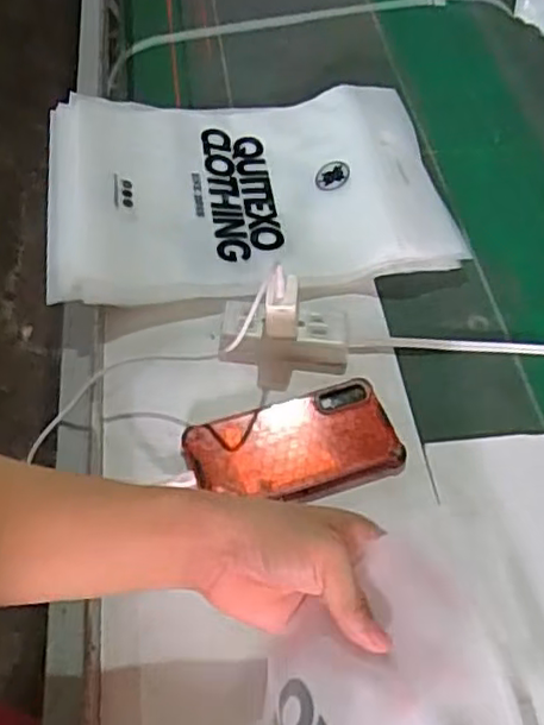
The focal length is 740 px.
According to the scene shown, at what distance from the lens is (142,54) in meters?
0.92

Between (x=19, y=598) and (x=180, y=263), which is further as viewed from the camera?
(x=180, y=263)

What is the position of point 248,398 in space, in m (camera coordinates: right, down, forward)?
(-0.021, 0.030, 0.626)

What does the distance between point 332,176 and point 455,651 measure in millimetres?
476

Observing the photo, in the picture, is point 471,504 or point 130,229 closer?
point 471,504

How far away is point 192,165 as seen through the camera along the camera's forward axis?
2.520 feet

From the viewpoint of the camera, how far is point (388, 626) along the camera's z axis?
0.44 metres

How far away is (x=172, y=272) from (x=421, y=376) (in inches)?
9.57

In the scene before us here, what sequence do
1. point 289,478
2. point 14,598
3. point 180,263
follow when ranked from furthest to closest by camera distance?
point 180,263 → point 289,478 → point 14,598

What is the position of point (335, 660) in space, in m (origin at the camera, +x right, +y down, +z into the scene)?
(0.034, 0.165, 0.433)

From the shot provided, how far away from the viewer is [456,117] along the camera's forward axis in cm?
83.1

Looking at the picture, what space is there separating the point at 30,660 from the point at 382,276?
3.220 feet

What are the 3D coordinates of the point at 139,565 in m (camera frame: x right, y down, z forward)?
(-0.076, 0.115, 0.432)

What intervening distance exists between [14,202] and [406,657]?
164.2 centimetres

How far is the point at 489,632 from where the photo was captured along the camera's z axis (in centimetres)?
47.1

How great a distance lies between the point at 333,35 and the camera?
95.1 centimetres

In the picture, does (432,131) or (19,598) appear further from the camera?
(432,131)

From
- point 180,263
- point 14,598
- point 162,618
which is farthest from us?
point 180,263

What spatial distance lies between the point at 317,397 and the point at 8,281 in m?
1.33

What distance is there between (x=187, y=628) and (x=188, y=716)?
5.3 cm

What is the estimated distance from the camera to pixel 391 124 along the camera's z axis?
2.593 feet

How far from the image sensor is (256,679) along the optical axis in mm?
506

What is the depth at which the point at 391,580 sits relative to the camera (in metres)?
0.45
